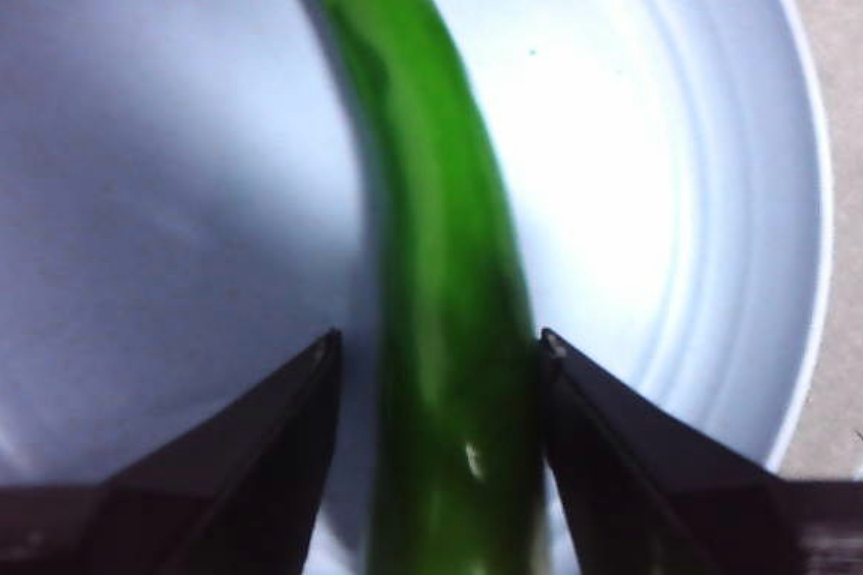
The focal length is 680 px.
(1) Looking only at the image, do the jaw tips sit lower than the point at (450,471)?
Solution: No.
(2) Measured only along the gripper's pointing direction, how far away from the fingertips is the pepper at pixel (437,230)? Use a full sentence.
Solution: The approach depth from the fingertips to the pepper at pixel (437,230) is about 0.5 inches.
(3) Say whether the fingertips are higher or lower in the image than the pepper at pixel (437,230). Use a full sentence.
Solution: In the image, the fingertips appear lower than the pepper at pixel (437,230).
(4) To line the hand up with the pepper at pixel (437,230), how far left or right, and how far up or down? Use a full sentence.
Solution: Along its own axes, the gripper should go toward the pepper at pixel (437,230) by 0.0 inches to the left and 0.8 inches up.
